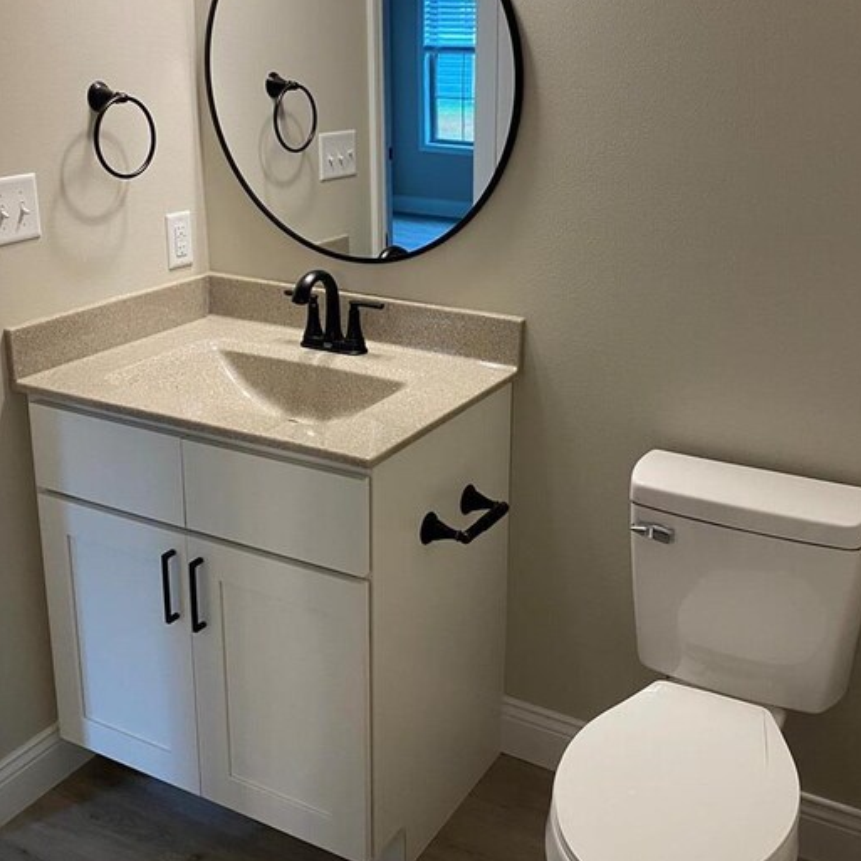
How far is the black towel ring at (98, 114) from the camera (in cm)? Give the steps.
Endpoints: (106, 83), (116, 179)
Physical size ≈ 18.7 cm
Apparent size = √((116 - 106)² + (179 - 83)²) = 97 px
Focal length ≈ 1080 px
Depth = focal length · physical size / apparent size = 1080 · 18.7 / 97 = 208.2 cm
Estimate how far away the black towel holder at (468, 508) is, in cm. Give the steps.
Endpoints: (424, 546), (492, 498)
Physical size ≈ 15.0 cm
Apparent size = √((492 - 424)² + (546 - 498)²) = 83 px
Depth = focal length · physical size / apparent size = 1080 · 15.0 / 83 = 195.2 cm
